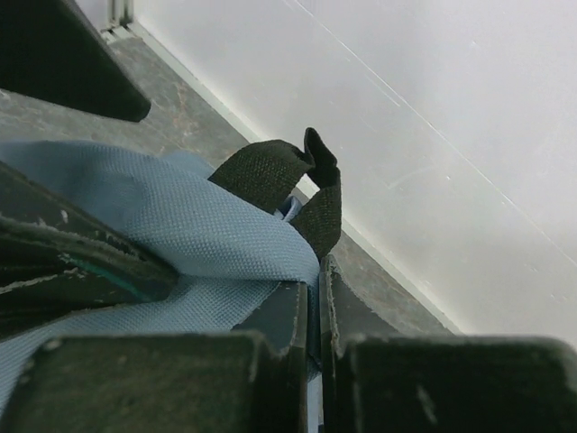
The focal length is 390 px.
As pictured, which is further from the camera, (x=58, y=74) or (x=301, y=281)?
(x=58, y=74)

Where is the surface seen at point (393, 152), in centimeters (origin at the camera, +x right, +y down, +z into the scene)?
(15.1, -9.2, 54.8)

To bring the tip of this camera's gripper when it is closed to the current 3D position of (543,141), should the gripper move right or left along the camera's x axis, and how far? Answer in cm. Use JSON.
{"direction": "right", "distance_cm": 27.7}

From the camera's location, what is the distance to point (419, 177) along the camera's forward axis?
54.3 centimetres

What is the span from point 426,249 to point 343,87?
0.283 metres

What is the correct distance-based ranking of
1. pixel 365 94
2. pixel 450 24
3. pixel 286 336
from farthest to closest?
pixel 365 94 > pixel 450 24 > pixel 286 336

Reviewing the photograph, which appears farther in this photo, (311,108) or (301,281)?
(311,108)

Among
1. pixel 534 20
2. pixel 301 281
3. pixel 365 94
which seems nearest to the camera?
pixel 301 281

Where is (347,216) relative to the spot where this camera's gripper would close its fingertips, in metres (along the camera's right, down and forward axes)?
(0.093, -0.018, 0.521)

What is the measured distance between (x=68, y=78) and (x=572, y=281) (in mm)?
582

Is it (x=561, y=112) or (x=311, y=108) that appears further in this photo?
(x=311, y=108)

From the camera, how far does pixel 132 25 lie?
72.3 cm

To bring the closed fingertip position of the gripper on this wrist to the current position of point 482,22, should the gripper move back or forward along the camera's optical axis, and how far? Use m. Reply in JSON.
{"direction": "forward", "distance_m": 0.241}

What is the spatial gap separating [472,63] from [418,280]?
0.368m

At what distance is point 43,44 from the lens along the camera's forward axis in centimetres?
14.9

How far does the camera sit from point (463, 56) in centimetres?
42.0

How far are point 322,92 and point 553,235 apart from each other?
1.203ft

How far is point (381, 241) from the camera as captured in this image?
65.9 centimetres

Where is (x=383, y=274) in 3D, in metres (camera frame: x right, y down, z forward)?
(0.161, 0.098, 0.645)

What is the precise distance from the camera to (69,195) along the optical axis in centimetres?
13.1

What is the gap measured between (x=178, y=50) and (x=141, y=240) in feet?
2.223

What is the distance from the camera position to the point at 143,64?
2.222 feet

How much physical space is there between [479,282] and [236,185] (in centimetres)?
55.8

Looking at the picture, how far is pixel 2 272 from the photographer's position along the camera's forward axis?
0.091 meters

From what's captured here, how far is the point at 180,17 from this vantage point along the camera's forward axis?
2.159 ft

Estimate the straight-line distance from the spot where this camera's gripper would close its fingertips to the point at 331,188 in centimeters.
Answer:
2.9

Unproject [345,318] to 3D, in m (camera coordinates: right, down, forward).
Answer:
(0.013, 0.022, 0.084)
